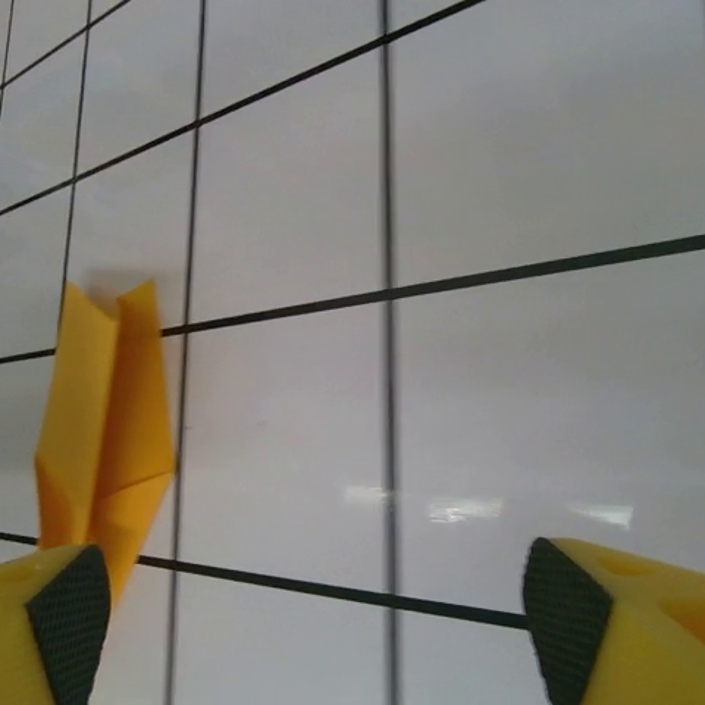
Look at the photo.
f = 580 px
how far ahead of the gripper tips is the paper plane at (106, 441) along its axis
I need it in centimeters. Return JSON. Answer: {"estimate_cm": 15.7}
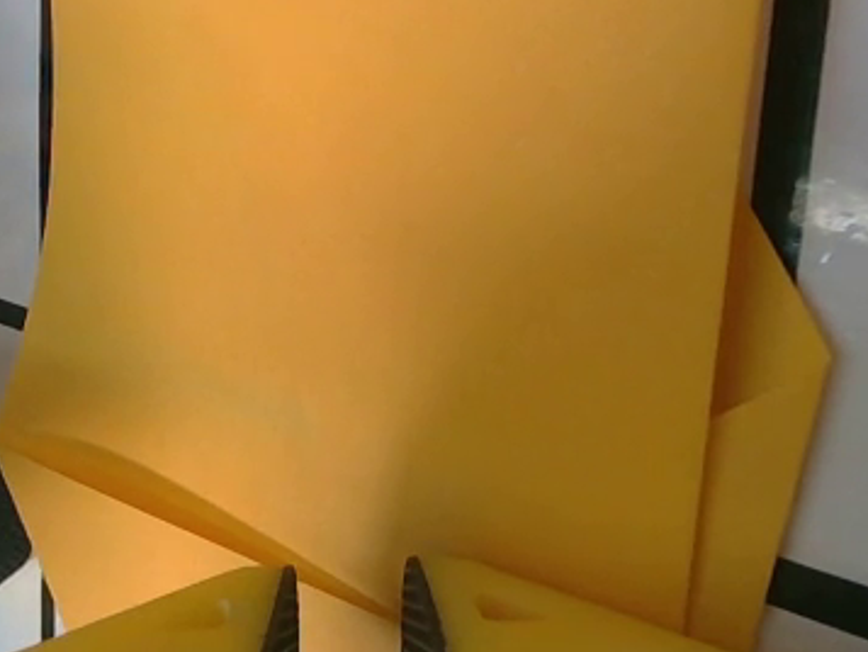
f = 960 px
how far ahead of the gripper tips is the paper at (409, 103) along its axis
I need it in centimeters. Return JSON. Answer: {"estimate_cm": 2.1}
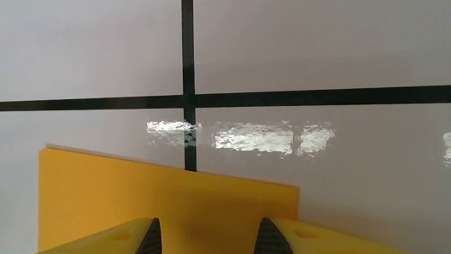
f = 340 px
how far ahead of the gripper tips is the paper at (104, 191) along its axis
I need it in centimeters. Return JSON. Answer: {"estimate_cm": 2.2}
